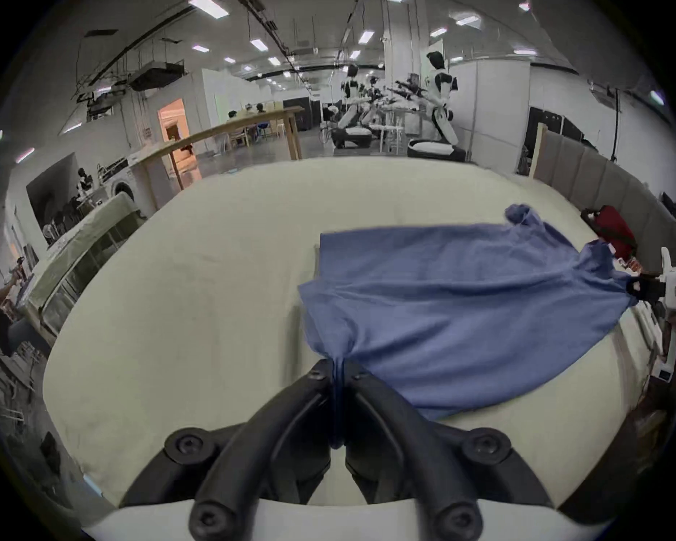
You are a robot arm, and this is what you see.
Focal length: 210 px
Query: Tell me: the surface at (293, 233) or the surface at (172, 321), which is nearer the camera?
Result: The surface at (172, 321).
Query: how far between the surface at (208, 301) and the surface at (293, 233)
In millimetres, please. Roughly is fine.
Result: 195mm.
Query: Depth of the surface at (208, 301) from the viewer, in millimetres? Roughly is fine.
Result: 261mm.
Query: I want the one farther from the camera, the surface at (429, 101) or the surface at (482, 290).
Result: The surface at (429, 101).
